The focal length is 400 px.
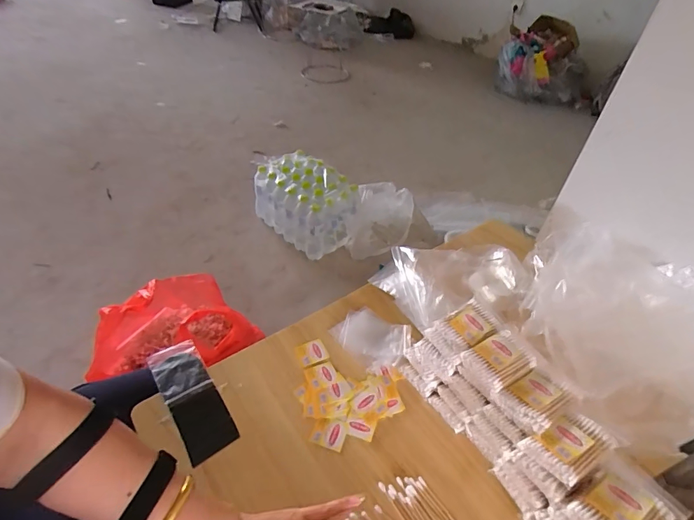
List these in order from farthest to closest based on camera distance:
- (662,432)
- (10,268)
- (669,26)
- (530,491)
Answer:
(10,268), (669,26), (662,432), (530,491)

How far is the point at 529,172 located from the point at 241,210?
1587 millimetres

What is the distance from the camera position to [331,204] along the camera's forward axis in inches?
56.66

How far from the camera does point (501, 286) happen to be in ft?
2.19

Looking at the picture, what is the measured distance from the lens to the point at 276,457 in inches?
19.78

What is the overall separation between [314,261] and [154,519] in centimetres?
119.2

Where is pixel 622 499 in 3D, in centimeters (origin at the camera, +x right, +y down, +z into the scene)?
(25.5, 22.2, 37.1)

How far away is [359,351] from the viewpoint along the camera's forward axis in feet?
2.00

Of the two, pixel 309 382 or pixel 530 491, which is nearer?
pixel 530 491

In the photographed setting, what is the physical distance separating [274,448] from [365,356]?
180 mm

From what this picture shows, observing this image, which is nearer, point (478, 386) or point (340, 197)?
point (478, 386)

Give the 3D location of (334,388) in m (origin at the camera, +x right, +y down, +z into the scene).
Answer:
(-0.017, 0.183, 0.568)

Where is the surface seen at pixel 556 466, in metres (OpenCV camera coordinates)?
(0.205, 0.202, 0.392)

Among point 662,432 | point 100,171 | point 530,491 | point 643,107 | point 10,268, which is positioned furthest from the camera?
point 100,171

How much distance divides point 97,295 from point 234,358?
98.3 cm

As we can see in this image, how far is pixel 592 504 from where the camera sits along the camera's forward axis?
0.37 m

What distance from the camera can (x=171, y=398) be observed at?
54.8cm

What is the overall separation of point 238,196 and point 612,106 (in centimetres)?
141.8

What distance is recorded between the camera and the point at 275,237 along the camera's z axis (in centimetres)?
160.6

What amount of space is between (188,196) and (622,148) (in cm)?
161.3

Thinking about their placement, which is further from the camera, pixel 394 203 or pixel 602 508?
pixel 394 203

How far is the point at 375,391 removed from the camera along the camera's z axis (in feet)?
1.88

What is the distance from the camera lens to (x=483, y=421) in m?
0.48
